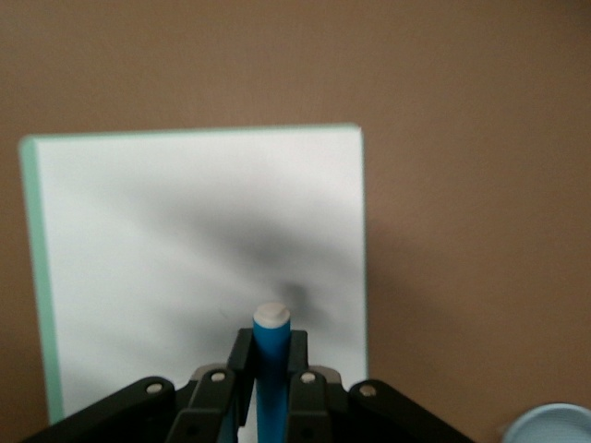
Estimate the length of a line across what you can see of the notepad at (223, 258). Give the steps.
Physical span ≈ 22.3 cm
Edge pixels: (35, 279), (364, 243)
Span in the image = √((364 - 35)² + (279 - 243)²) = 331 px
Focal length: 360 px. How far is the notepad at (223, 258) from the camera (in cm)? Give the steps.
Distance from the camera = focal length × physical span / span in the image = 360 × 22.3 / 331 = 24.3 cm
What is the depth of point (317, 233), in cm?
24.0
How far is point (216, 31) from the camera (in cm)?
22.8
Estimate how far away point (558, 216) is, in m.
0.246
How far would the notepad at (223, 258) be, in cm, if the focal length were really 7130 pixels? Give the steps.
Distance from the camera = focal length × physical span / span in the image = 7130 × 22.3 / 331 = 480.4 cm
